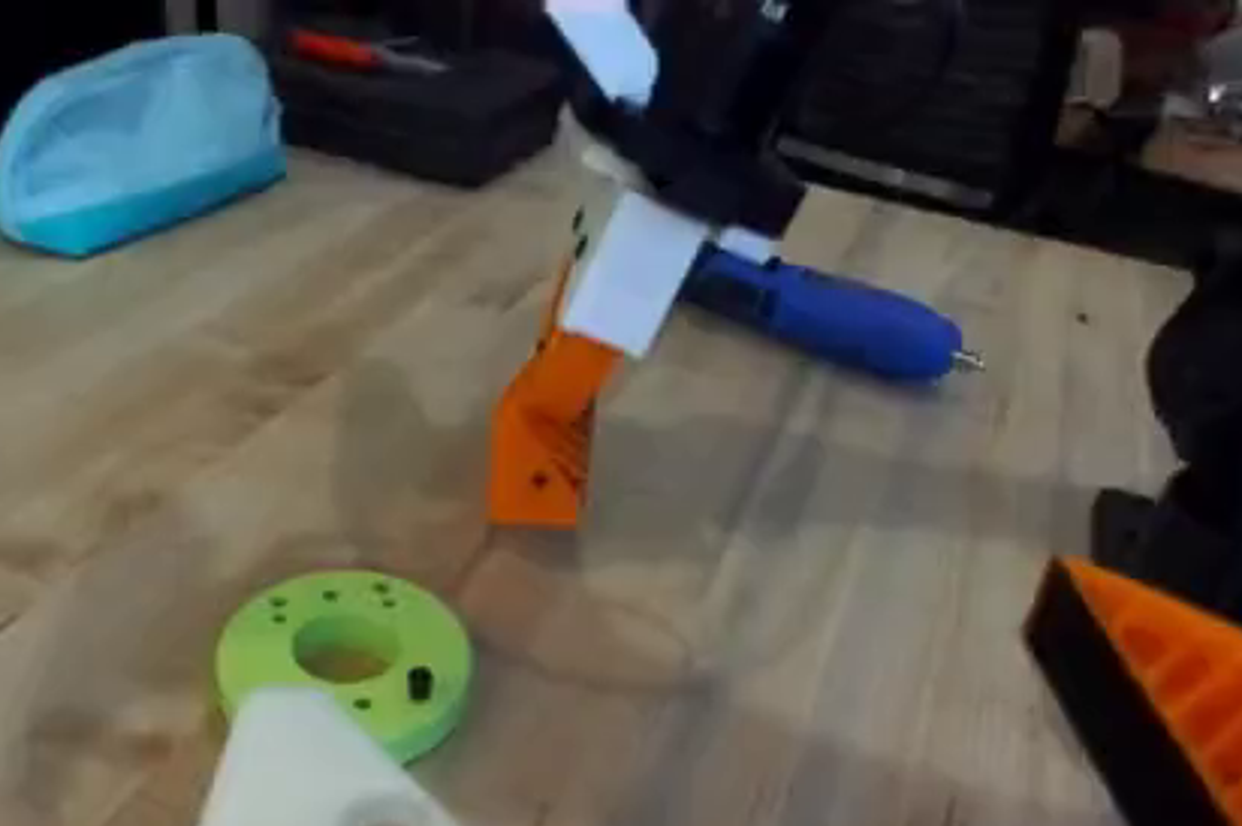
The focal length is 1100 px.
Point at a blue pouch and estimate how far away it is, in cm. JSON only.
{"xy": [143, 134], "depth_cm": 67.5}
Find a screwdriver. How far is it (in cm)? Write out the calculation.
Location: (845, 321)
Endpoints: (823, 361), (847, 277)
Apparent size = sqrt((847 - 823)^2 + (361 - 277)^2) = 87 px
Actual size: about 4.8 cm
Depth = focal length * actual size / apparent size = 1100 * 4.8 / 87 = 60.7 cm
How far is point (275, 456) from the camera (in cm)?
51.0
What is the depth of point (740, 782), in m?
0.379
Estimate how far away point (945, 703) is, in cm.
42.1
